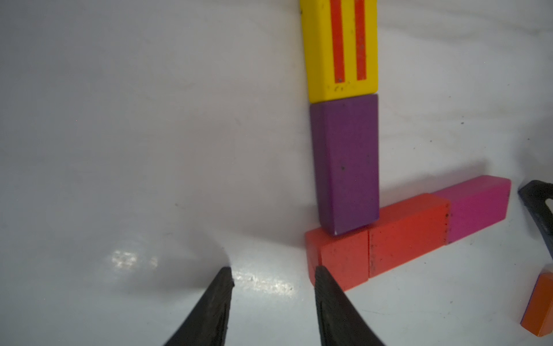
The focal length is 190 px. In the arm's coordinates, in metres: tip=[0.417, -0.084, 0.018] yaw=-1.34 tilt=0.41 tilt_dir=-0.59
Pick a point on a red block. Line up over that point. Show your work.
Red block: pixel (407, 236)
Where the gripper would land: (269, 267)
Offset right in the picture ≈ 0.075 m
Offset up in the picture ≈ 0.012 m
Picture right, in the arm's axes = (cos(yaw), sin(yaw)) = (cos(-1.34), sin(-1.34)) = (0.229, -0.973)
Picture up, in the arm's axes = (-sin(yaw), cos(yaw)) = (0.973, 0.229)
Move = offset right · picture right + offset up · picture up = 0.075 · (0.229, -0.973) + 0.012 · (0.973, 0.229) = (0.029, -0.070) m
New position = tip + move = (0.417, -0.084) + (0.029, -0.070) = (0.446, -0.154) m
Distance to move = √(0.029² + (-0.070)²) = 0.076 m
Lined up to begin with (within 0.02 m)? 0.076 ≥ 0.02, so no
